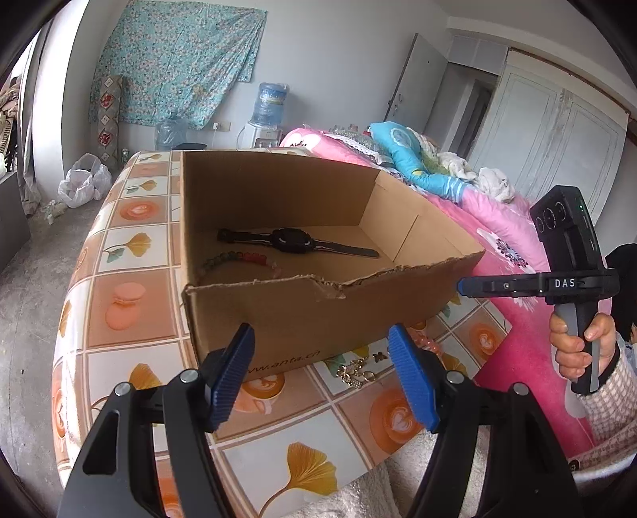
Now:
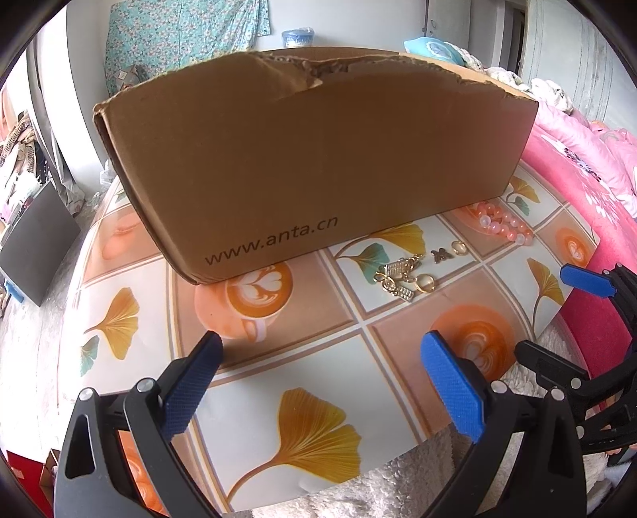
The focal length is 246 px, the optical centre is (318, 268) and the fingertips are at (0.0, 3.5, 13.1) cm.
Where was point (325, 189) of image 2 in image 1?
[319, 333]
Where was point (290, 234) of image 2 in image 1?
[288, 361]
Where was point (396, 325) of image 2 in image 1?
[352, 403]
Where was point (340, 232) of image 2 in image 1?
[320, 356]
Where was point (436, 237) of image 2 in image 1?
[376, 344]
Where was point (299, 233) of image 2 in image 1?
[294, 360]
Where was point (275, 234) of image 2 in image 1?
[279, 361]
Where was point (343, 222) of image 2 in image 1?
[322, 352]
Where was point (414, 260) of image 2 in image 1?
[361, 361]
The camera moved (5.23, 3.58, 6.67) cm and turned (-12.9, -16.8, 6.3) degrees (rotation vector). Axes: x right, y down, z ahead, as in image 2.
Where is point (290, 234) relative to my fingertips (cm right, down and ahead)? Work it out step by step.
Same point in image 1: (288, 361)
Lens distortion: small
Without the rotation = (288, 361) rotated by (12.9, 16.8, -6.3) degrees = (368, 301)
Parallax in x = 368 - 290 = 78 px
Pixels from centre = 368 - 318 = 50 px
Depth = (focal length * move right - pixels from centre * move ahead) / parallax = (246 * 5.23 - 50 * 6.67) / 78 = (1286.58 - 333.5) / 78 = 953.08 / 78 = 12.2 cm
Right of the camera = (x - centre x) * depth / focal length = (290 - 318) * 12.2 / 246 = -1.4 cm
Down from the camera = (y - centre y) * depth / focal length = (234 - 268) * 12.2 / 246 = -1.7 cm
Offset = (right, down, depth) - fingertips = (-1.4, -1.7, 12.2) - (0.0, 3.5, 13.1) = (-1.4, -5.2, -0.9) cm
If I closed now, would that point be between the fingertips? no
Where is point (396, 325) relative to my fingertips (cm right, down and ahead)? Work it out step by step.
Same point in image 1: (352, 403)
Lens distortion: too large to triangulate
Depth by eye ~ 12.1 cm
Right of the camera ~ 4.1 cm
Down from the camera ~ 3.0 cm
Offset = (right, down, depth) - fingertips = (4.1, 3.0, 12.1) - (0.0, 3.5, 13.1) = (4.1, -0.5, -1.0) cm
If I closed now, would that point be between the fingertips? maybe
